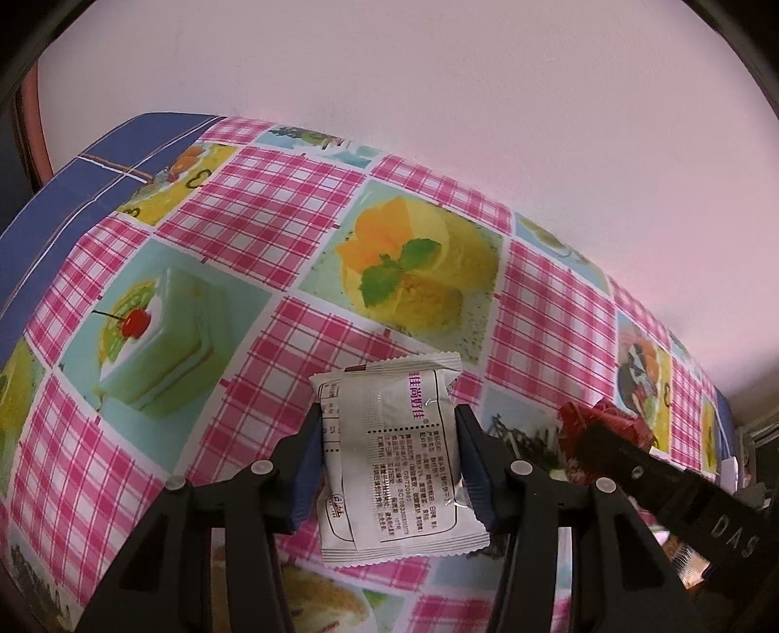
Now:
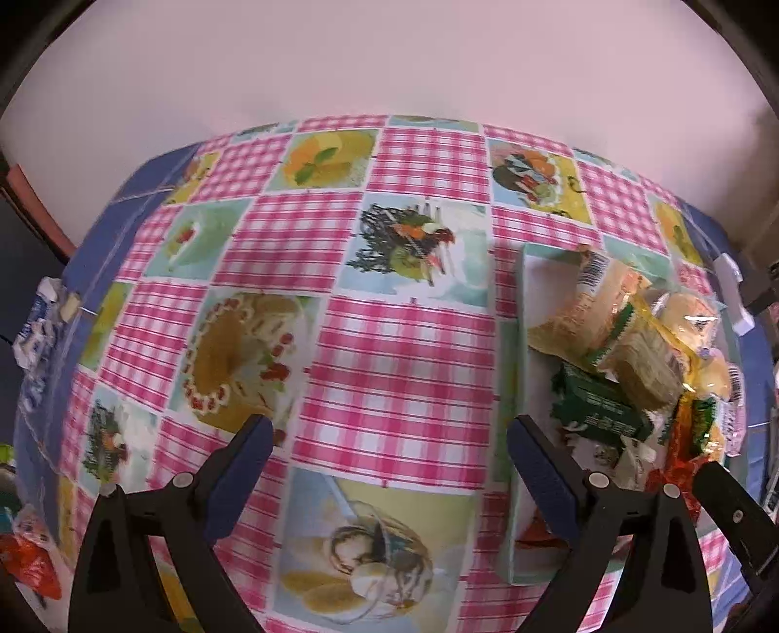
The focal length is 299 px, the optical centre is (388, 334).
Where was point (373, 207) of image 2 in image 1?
[495, 424]
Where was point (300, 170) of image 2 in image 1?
[372, 268]
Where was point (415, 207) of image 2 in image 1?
[544, 434]
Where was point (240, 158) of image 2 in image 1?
[266, 181]
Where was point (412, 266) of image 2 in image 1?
hidden
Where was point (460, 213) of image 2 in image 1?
hidden
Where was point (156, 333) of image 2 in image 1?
[87, 522]
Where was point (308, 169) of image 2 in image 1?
[388, 272]
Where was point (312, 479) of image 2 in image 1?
out of view
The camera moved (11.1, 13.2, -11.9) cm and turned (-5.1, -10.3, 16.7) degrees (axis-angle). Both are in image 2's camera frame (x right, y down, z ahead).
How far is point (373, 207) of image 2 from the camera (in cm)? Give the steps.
Match in image 1: (495, 424)
Lens distortion: too large to triangulate
Depth ≈ 26.3 cm
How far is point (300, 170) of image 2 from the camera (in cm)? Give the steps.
Match in image 1: (372, 268)
Lens distortion: too large to triangulate
Depth ≈ 29.8 cm
